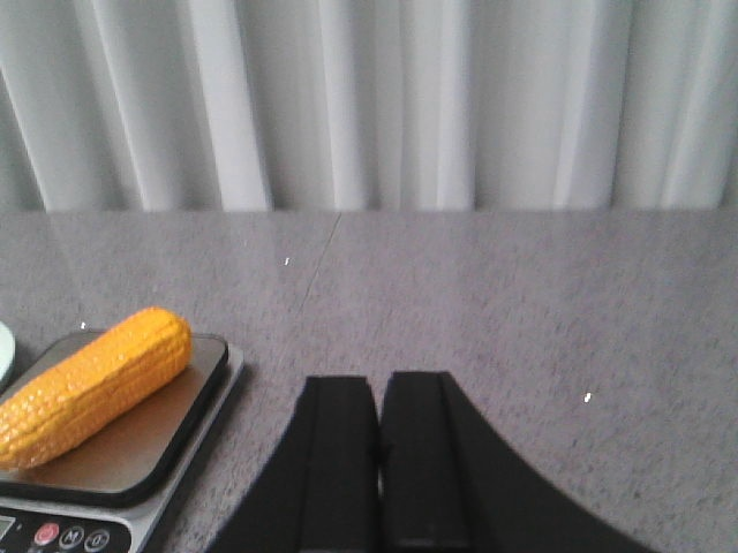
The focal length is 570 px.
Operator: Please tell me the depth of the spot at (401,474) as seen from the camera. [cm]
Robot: 7.9cm
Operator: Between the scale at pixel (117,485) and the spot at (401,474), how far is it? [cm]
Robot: 28.2cm
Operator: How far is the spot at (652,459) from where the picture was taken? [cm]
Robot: 34.9cm
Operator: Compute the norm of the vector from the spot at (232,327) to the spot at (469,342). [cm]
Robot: 20.5cm
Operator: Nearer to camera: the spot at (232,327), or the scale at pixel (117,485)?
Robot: The scale at pixel (117,485)
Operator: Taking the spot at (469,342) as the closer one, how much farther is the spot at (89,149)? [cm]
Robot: 29.5cm
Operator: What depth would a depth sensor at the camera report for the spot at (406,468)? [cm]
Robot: 8.0cm
